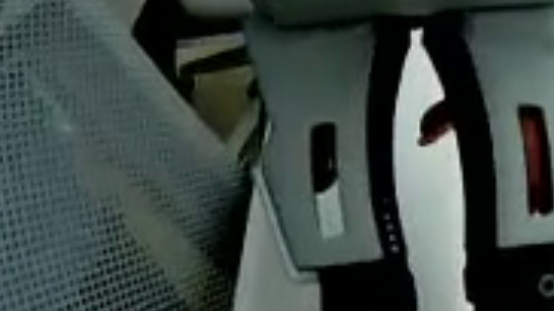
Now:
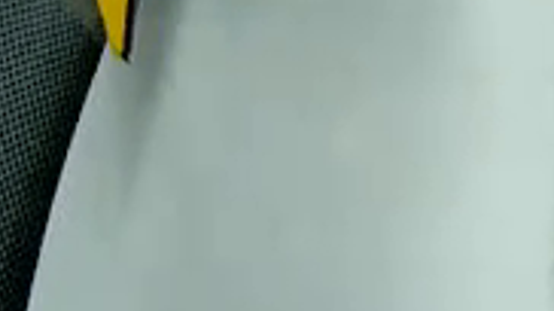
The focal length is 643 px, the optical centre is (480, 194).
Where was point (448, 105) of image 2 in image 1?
out of view
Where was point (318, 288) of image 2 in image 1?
out of view
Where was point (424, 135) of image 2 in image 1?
out of view
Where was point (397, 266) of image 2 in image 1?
out of view
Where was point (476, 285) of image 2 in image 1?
out of view
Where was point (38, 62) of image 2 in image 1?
out of view
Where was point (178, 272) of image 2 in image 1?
out of view
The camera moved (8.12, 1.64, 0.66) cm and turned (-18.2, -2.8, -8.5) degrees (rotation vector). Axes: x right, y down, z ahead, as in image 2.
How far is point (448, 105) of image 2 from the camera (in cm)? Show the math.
Same point in image 1: out of view, so can't triangulate
Estimated depth ≈ 26.2 cm
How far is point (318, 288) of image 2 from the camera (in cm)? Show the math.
Same point in image 1: out of view, so can't triangulate
Estimated depth ≈ 22.8 cm
